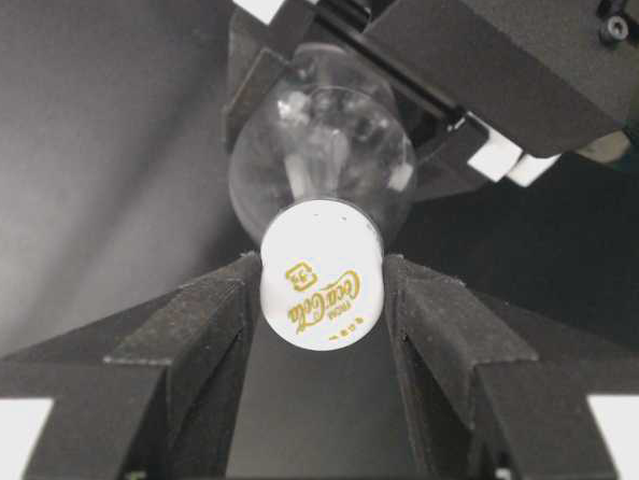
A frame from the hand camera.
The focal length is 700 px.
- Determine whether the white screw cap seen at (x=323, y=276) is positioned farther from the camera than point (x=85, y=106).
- nope
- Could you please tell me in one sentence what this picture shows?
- A close-up view from a gripper shows its dark jaws on either side of a round white cap with gold lettering, with a clear, shiny rounded object and dark mechanical parts behind it.
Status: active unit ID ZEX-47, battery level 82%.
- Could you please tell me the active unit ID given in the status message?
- The active unit ID is ZEX-47.
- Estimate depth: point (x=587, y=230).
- around 14.3 inches
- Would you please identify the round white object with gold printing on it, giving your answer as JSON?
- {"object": "bottle cap"}
